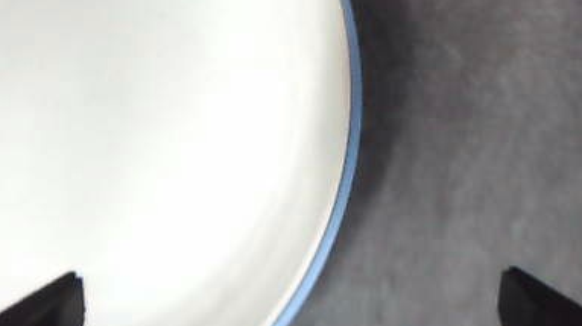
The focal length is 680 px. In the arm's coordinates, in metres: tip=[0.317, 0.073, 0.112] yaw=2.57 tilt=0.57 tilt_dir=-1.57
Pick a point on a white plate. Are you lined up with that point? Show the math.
White plate: pixel (76, 58)
Where the gripper would land: (385, 257)
Gap right in the image ≈ -0.103 m
Gap up in the image ≈ 0.064 m
Image right, in the arm's axes = (cos(yaw), sin(yaw)) = (cos(2.57), sin(2.57)) = (-0.841, 0.541)
Image up, in the arm's axes = (-sin(yaw), cos(yaw)) = (-0.541, -0.841)
Move = gap right × image right + gap up × image up = -0.103 × (-0.841, 0.541) + 0.064 × (-0.541, -0.841) = (0.052, -0.110) m
Goal = tip + move = (0.317, 0.073) + (0.052, -0.110) = (0.369, -0.037) m
Length of the move = √(0.052² + (-0.110)²) = 0.122 m
Lined up (within 0.02 m)? 0.122 ≥ 0.02, so no
